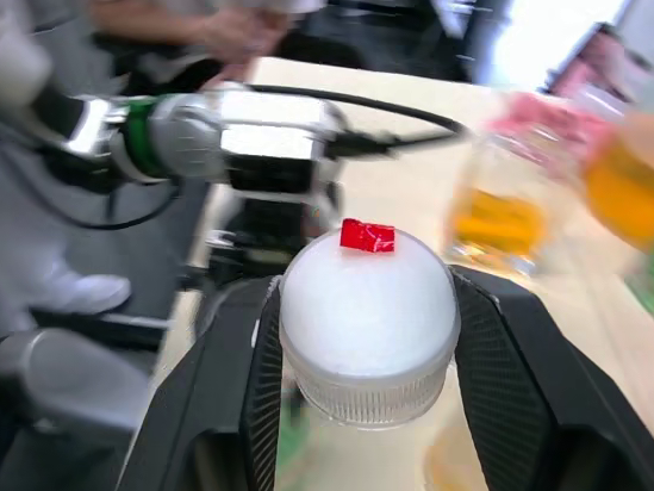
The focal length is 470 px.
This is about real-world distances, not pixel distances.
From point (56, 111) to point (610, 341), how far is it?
1.619 ft

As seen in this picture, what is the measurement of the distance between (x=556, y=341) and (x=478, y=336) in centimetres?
1.7

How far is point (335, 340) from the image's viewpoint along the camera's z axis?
89 millimetres

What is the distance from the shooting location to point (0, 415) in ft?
1.503

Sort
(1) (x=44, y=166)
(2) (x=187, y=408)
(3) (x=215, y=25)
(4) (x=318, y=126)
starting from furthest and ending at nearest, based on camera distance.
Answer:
(3) (x=215, y=25)
(1) (x=44, y=166)
(4) (x=318, y=126)
(2) (x=187, y=408)

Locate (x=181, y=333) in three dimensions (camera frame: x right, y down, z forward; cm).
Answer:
(-11.4, 6.8, 36.2)

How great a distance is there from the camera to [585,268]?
18.95 inches

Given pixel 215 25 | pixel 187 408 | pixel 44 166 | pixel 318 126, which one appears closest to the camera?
pixel 187 408

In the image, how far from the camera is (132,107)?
1.097ft

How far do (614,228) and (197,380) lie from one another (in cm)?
57.9

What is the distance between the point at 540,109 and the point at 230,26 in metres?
0.592

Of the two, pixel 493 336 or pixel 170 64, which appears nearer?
pixel 493 336

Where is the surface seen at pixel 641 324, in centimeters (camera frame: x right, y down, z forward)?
(29.5, 7.4, 43.8)

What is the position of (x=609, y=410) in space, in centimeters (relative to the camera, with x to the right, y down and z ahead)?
(3.6, 2.1, 5.9)

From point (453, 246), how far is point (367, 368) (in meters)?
0.401

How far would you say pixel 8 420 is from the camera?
0.466m

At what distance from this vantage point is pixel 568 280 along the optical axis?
0.466 metres

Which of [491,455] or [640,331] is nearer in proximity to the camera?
[491,455]

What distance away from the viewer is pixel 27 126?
323 mm

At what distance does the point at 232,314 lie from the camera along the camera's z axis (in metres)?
0.080

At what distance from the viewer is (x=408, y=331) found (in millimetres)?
88

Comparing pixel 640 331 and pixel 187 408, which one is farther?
pixel 640 331

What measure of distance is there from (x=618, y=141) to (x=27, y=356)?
2.165 ft
